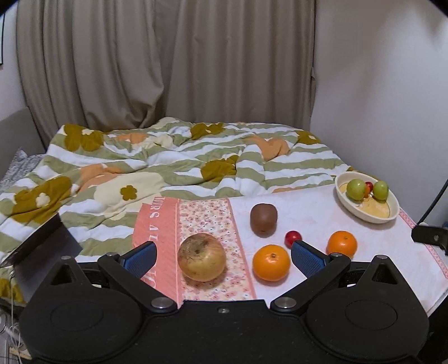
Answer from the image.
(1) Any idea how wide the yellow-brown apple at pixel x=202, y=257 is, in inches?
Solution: around 2.7 in
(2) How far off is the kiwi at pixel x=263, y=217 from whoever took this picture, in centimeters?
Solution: around 37.5 cm
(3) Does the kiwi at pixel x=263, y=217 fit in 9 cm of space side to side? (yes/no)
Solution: yes
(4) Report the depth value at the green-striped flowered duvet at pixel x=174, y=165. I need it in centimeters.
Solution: around 89.8 cm
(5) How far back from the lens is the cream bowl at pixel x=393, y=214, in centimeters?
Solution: around 39.5 cm
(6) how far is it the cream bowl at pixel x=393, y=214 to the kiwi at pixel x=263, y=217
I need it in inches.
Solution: around 13.9 in
